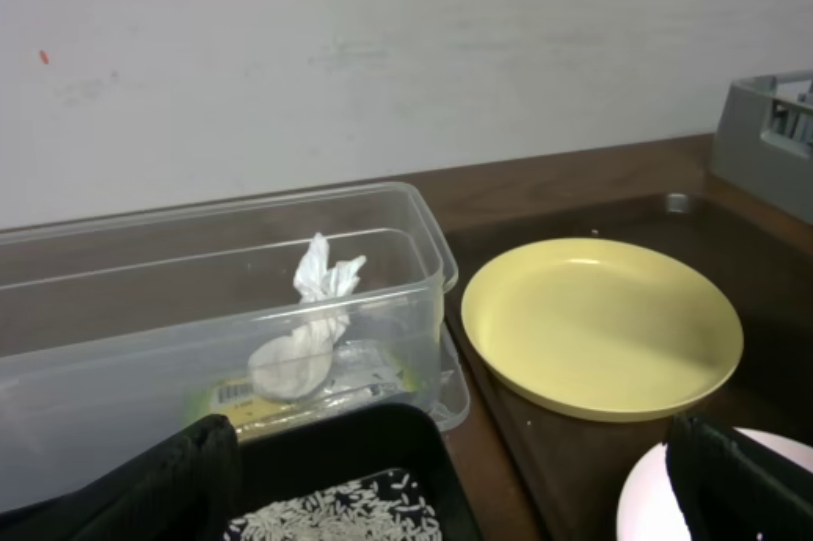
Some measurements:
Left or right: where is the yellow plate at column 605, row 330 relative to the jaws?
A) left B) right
B) right
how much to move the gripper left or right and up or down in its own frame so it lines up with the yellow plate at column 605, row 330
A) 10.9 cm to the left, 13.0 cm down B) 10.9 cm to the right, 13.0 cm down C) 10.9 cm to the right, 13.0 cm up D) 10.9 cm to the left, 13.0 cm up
B) 10.9 cm to the right, 13.0 cm down
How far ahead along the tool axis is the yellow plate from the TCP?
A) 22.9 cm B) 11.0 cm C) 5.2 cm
A) 22.9 cm
